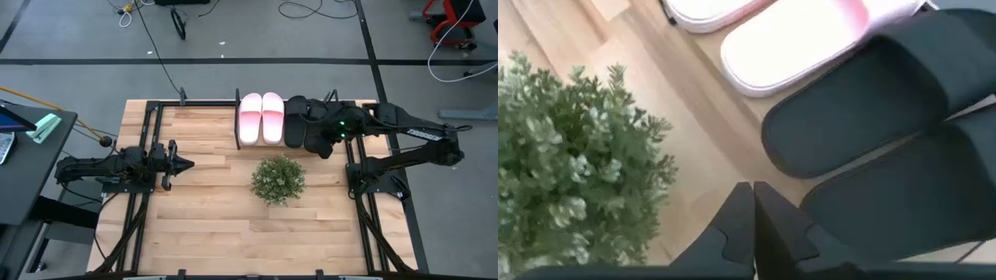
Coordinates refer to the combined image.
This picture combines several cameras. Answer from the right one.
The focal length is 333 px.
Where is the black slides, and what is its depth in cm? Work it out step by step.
Position in the image: (899, 84)
Opposite edges: (870, 39), (915, 131)
Apparent span = √((915 - 870)² + (131 - 39)²) = 102 px
Actual span ≈ 9.2 cm
Depth = focal length · actual span / apparent span = 333 · 9.2 / 102 = 30.0 cm
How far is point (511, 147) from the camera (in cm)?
19.4
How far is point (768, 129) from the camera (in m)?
0.304
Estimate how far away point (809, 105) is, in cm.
30.7
